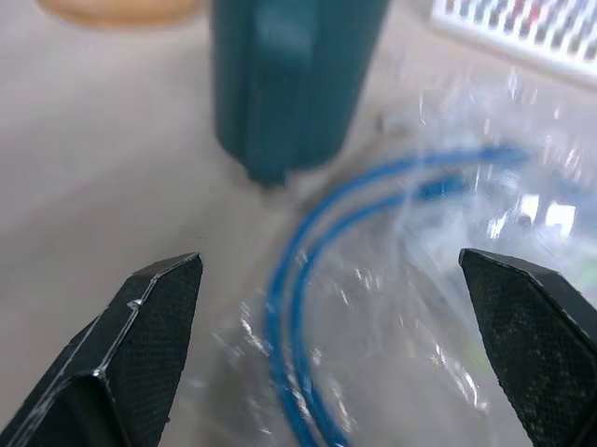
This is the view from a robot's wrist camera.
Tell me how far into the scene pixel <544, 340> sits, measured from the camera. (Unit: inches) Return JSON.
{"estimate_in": 3}
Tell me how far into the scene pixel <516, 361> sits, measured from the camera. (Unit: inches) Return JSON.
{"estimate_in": 3}
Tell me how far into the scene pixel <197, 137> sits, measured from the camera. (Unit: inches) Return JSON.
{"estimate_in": 7}
